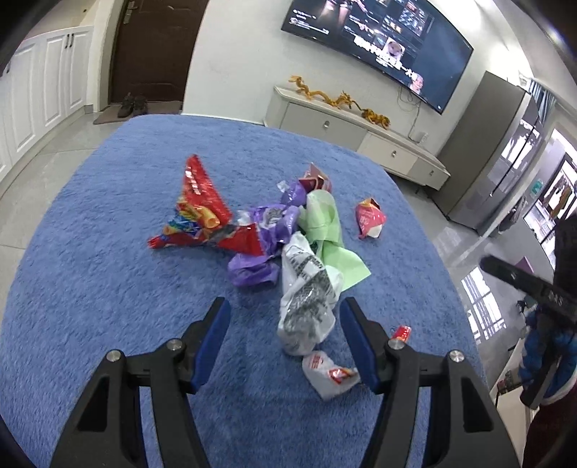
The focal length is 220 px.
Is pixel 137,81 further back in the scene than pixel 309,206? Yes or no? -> yes
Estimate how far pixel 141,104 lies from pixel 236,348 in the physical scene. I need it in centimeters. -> 198.2 centimetres
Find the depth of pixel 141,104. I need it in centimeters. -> 125.5 centimetres
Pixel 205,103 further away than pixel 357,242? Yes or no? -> yes
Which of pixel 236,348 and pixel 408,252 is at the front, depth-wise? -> pixel 236,348
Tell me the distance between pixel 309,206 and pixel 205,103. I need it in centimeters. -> 154.3 centimetres
